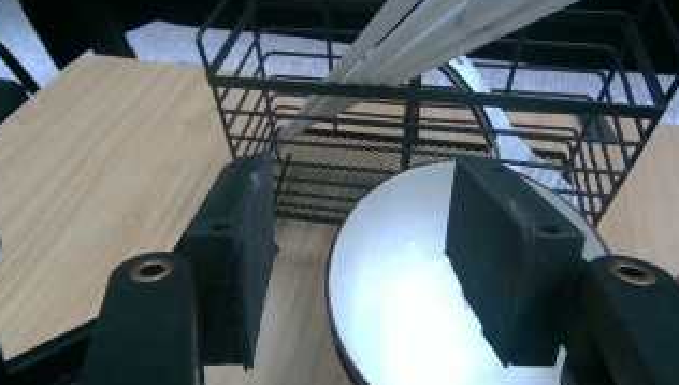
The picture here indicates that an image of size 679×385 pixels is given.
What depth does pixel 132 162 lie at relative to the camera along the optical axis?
37.2 cm

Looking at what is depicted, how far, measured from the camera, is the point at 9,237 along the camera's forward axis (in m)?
0.325

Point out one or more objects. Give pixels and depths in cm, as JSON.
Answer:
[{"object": "bowl", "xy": [435, 315], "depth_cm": 18.6}]

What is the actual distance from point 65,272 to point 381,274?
9.06 inches

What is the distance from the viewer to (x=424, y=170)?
0.700 ft

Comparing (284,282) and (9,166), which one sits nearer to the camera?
(284,282)

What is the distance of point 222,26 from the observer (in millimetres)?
1416

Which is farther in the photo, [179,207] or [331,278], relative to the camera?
[179,207]

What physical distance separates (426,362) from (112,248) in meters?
0.236

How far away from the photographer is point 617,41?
112.9 cm

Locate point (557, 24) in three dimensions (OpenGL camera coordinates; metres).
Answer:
(0.522, 0.402, -1.123)

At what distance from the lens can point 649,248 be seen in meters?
0.303

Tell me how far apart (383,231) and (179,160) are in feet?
0.753

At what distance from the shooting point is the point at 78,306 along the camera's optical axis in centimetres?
28.8

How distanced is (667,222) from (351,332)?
0.255 metres

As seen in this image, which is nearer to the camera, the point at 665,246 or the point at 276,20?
the point at 665,246

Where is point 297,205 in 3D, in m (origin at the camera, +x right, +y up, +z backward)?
(-0.029, -0.009, -0.320)

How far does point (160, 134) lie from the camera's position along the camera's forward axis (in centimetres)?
39.4
